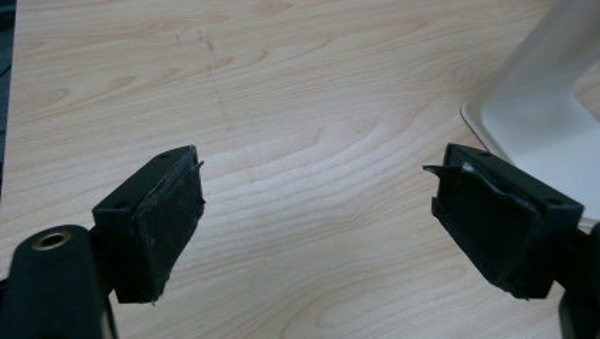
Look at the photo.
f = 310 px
Question: camera to point x=395, y=123 distance pls
In inches, please. Answer in a sentence.
Answer: Measured from the camera, point x=395, y=123 is 10.1 in away.

Question: how far is point x=425, y=178 from the pale wooden table seen at x=283, y=92 in real life
In inches, please. Answer in a sentence.
Answer: Point x=425, y=178 lies at a distance from the pale wooden table seen at x=283, y=92 of about 5.3 in.

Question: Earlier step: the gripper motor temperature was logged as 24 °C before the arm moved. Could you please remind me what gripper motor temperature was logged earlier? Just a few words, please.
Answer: 24 °C

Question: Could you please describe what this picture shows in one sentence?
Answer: Two black gripper fingers with worn, frayed pads are held over a pale wood-grain tabletop, with part of a smooth white object at the upper right.

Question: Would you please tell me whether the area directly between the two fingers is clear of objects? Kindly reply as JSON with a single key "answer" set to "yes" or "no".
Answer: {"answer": "yes"}

Question: Work out how far the pale wooden table seen at x=283, y=92 is from the camera's viewpoint. In inches, please. Answer in a sentence.
Answer: From the viewpoint of this photo, the pale wooden table seen at x=283, y=92 is 10.3 in away.

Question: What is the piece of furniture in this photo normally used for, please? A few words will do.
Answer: Working at or placing things on

Question: I'm wondering how far point x=395, y=123 is from point x=225, y=202. In inches, please. Answer in a sentence.
Answer: distance from point x=225, y=202 to point x=395, y=123 is roughly 6.0 in

